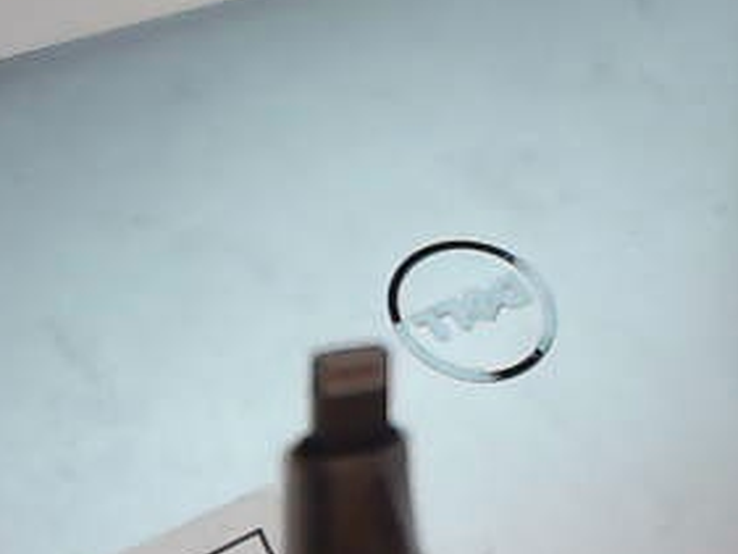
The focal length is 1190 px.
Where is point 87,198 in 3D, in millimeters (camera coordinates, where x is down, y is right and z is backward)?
(-18, -65, -284)

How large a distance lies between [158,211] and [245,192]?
0.021m

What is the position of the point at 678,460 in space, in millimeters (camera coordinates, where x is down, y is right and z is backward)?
(41, 70, -263)

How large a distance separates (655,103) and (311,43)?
9.7cm

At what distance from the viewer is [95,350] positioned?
0.851 feet

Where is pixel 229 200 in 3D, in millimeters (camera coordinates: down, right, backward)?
(-18, -33, -290)

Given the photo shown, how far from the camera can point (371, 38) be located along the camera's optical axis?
1.085ft

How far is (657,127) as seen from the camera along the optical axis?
32.7 cm

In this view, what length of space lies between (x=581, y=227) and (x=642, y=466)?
2.69 inches

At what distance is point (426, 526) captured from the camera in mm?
244

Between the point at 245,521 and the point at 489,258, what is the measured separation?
0.092 meters

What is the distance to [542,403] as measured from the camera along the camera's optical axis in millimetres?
267

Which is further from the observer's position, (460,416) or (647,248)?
(647,248)

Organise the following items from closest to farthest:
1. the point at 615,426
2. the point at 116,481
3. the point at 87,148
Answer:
the point at 116,481 → the point at 615,426 → the point at 87,148

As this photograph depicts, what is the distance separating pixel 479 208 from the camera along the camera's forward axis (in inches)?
11.78

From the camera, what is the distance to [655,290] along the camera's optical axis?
29.2cm

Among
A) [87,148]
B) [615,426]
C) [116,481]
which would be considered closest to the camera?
[116,481]

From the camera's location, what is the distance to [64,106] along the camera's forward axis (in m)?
0.299

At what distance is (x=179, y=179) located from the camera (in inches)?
11.47

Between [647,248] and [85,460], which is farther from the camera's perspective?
[647,248]

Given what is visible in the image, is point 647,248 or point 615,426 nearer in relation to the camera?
point 615,426

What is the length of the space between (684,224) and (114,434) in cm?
15.3

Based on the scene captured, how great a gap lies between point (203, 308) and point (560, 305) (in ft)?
0.277
